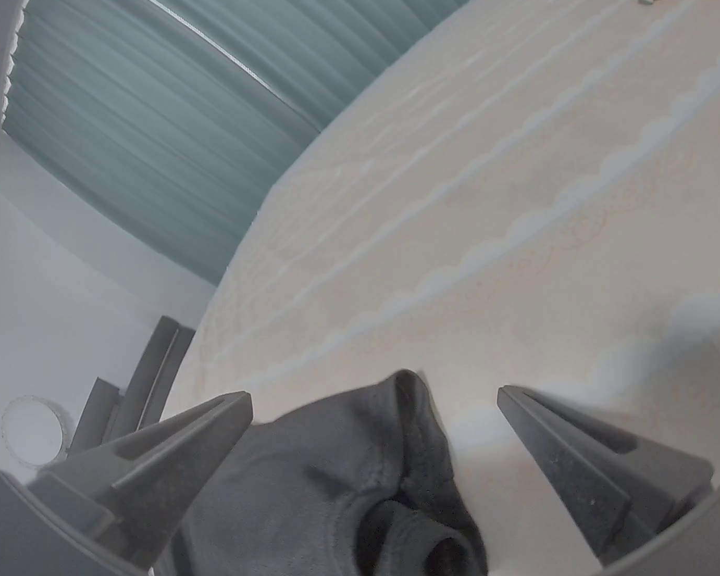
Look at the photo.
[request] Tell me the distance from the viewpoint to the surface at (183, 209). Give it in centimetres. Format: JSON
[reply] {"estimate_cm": 168.9}
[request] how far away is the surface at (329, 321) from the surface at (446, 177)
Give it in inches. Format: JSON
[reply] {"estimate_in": 5.5}
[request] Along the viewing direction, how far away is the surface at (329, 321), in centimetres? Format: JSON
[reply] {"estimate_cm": 20.7}
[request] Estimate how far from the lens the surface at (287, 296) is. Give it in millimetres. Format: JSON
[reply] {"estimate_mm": 295}
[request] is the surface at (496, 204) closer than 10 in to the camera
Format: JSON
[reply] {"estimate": true}
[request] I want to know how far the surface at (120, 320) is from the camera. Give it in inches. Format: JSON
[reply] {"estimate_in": 66.7}
